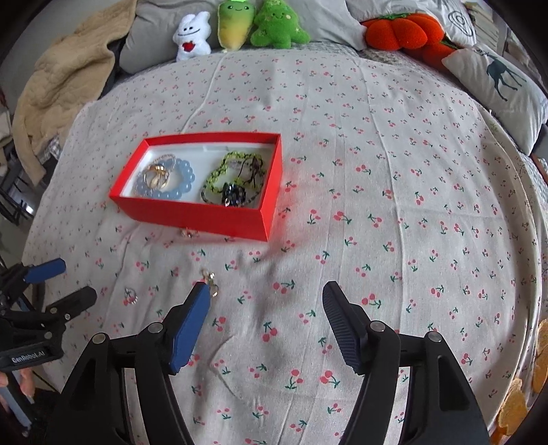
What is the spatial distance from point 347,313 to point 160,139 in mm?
267

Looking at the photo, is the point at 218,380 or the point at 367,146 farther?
the point at 367,146

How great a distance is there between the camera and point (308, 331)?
159mm

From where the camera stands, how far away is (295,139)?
256 millimetres

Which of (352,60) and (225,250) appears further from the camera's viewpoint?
(352,60)

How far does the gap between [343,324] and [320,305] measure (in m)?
0.092

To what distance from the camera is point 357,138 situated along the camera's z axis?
249mm

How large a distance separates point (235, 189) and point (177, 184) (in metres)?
0.069

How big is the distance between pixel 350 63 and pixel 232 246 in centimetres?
44.1

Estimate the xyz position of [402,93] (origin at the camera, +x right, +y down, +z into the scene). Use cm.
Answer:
(26.0, -26.7, 28.0)

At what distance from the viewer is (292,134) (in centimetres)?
25.8

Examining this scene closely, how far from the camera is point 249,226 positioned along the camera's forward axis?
7.10 inches

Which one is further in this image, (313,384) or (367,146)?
(367,146)

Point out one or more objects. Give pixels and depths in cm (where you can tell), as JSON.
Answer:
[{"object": "beige blanket", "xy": [58, 85]}, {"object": "red box", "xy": [192, 213], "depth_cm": 18.1}, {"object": "deer pillow", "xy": [500, 81]}, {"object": "small beaded ring", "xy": [131, 296]}, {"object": "orange pumpkin cushion", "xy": [400, 30]}]

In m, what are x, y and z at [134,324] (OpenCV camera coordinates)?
(-0.140, 0.098, 0.172)

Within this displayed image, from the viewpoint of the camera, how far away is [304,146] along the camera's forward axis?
252 mm

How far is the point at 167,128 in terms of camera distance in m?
0.304

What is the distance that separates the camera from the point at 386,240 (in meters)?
0.184
